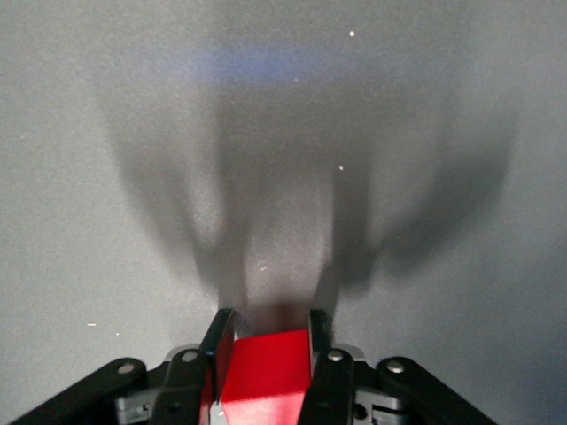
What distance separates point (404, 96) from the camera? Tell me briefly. Approximately 0.111 meters.
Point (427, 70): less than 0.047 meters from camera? No
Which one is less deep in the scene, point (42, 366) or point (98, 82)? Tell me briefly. point (98, 82)
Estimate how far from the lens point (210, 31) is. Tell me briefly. It's 0.103 meters away.
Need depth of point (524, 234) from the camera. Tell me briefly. Approximately 0.134 meters.
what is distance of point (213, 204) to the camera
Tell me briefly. Around 0.129 meters.
